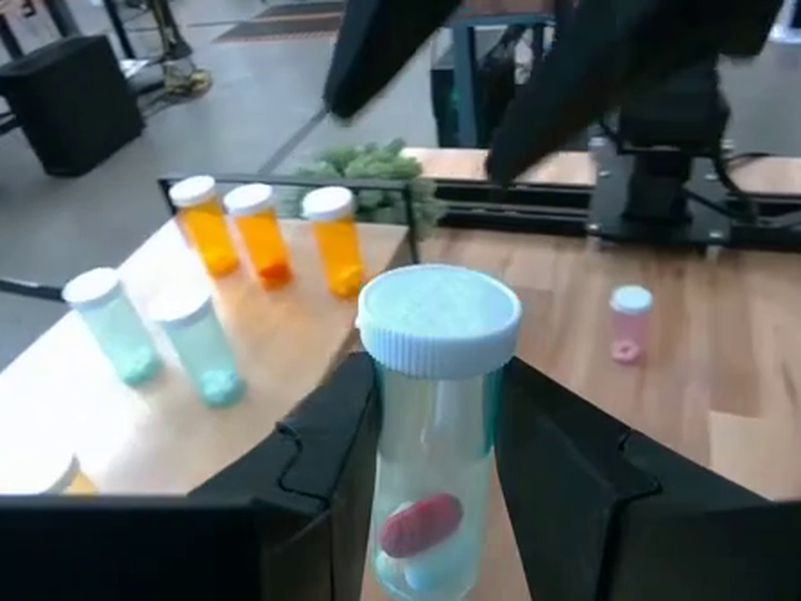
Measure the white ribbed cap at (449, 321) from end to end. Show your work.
Actual size ~ 2.7 cm
Edges: (357, 321), (518, 321)
Apparent size = 518 - 357 = 161 px
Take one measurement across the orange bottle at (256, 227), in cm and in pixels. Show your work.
Actual size ~ 6.7 cm
Edges: (246, 185), (270, 288)
Apparent size = sqrt((270 - 246)**2 + (288 - 185)**2) = 106 px
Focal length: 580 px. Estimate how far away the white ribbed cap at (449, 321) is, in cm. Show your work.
Depth = focal length * actual size / apparent size = 580 * 2.7 / 161 = 9.7 cm
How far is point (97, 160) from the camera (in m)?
3.093
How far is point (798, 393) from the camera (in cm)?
41.0
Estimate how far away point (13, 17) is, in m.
3.349
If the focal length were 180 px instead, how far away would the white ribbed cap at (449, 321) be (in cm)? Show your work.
Depth = focal length * actual size / apparent size = 180 * 2.7 / 161 = 3.0 cm
